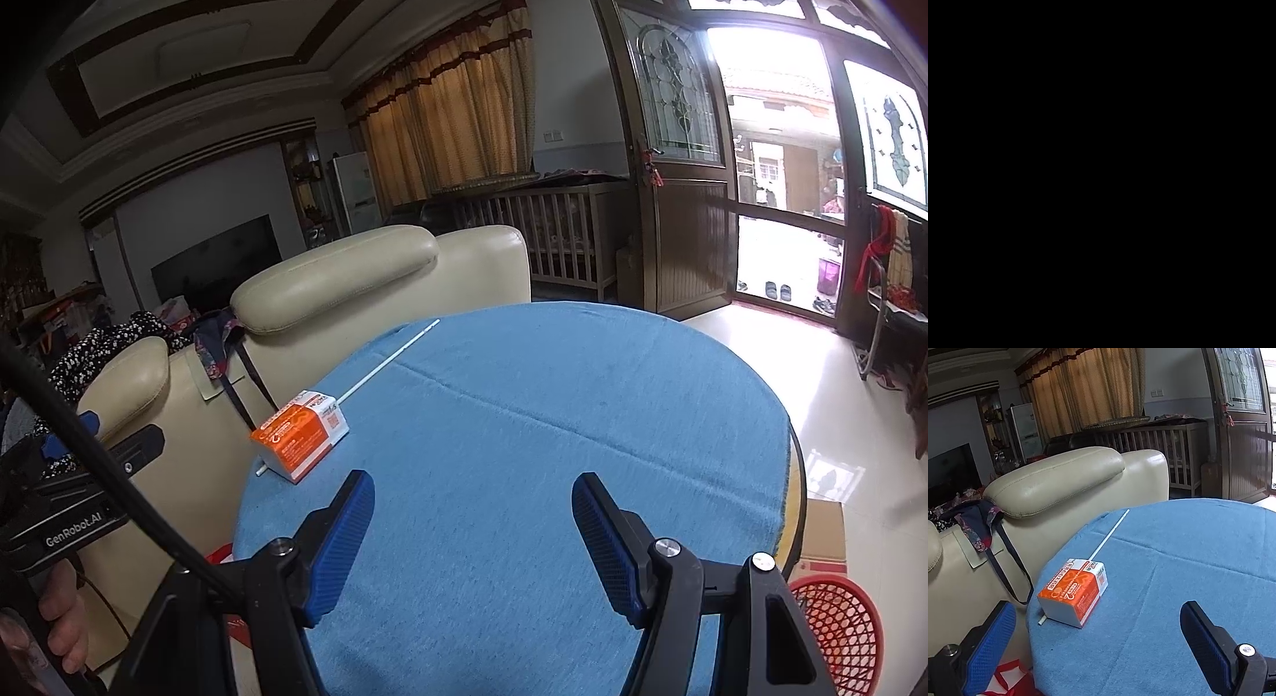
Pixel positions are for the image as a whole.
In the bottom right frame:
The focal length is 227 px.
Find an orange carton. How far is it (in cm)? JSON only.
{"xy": [1073, 597], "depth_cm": 40.5}
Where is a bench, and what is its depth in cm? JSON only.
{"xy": [1226, 569], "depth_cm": 47.7}
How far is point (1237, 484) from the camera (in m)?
1.837
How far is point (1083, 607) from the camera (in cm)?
42.0
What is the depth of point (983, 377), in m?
3.297
